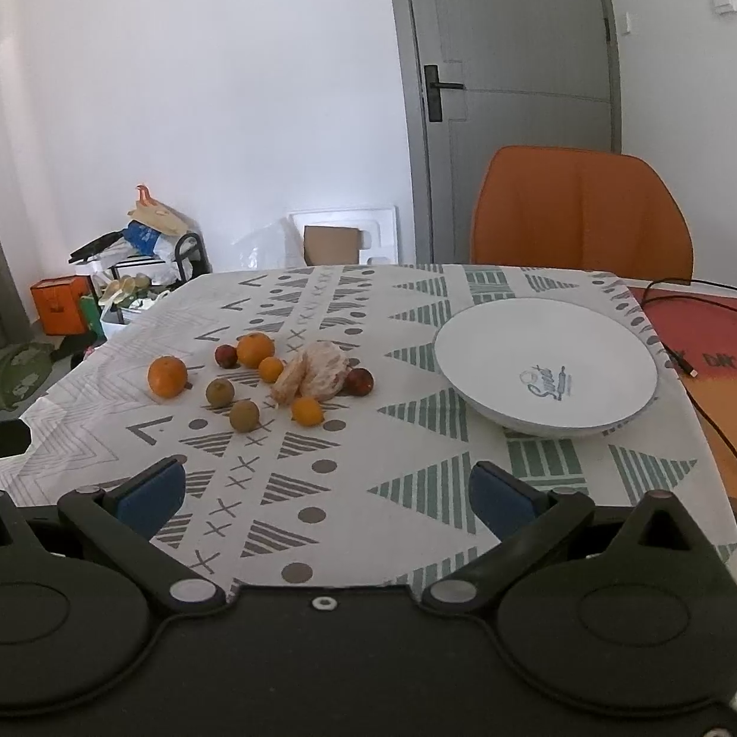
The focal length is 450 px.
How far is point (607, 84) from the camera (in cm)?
125.1
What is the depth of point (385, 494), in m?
0.30
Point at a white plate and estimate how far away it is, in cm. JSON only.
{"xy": [544, 367], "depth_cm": 38.9}
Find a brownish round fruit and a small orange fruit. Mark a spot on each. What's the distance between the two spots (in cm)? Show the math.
Brownish round fruit: at (244, 416), depth: about 37.5 cm
Small orange fruit: at (168, 375), depth: about 42.5 cm
Difference across the image: about 9.3 cm
Depth difference = 42.5 - 37.5 = 5.0 cm
Distance = sqrt(difference across the image^2 + depth difference^2) = sqrt(9.3^2 + 5.0^2) = 10.6 cm
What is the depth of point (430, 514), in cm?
27.9
